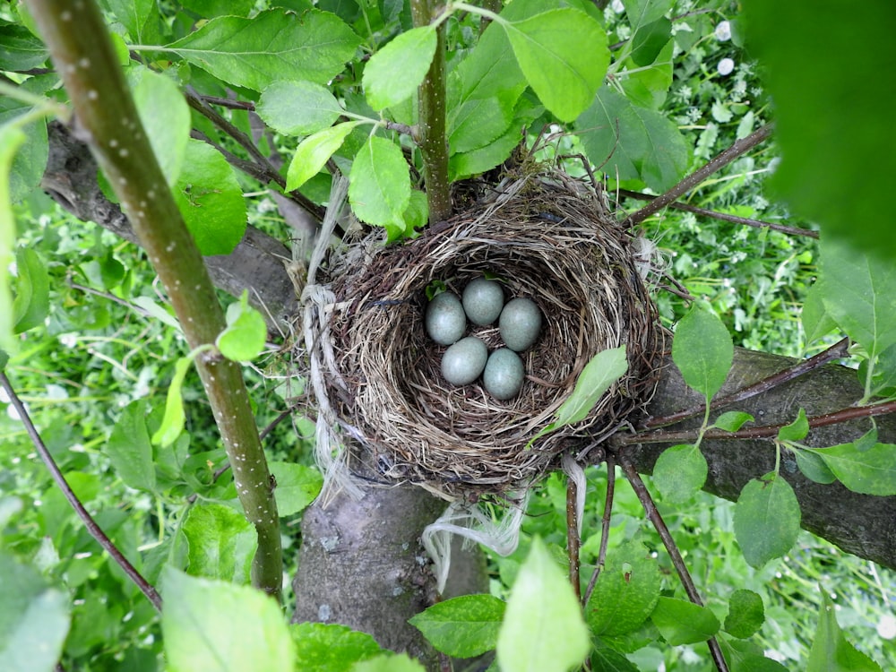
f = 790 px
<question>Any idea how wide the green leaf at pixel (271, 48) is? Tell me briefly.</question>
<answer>Maybe 33 mm.</answer>
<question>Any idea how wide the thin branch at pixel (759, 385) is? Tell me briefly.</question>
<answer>Maybe 5 mm.</answer>
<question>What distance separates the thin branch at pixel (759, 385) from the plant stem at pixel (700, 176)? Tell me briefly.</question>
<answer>About 116 mm.</answer>
